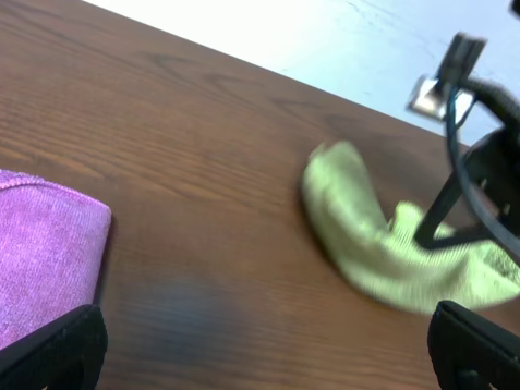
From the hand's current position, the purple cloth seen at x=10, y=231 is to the left.
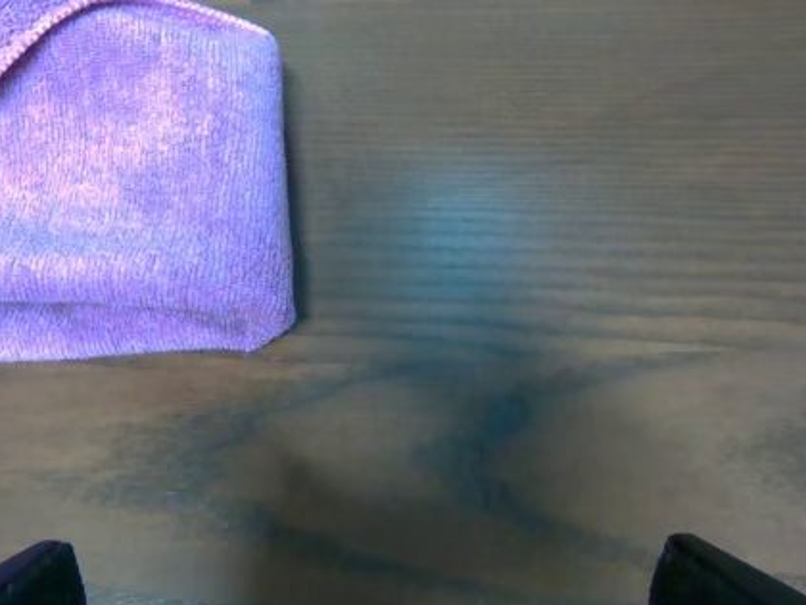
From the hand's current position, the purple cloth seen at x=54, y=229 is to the left.
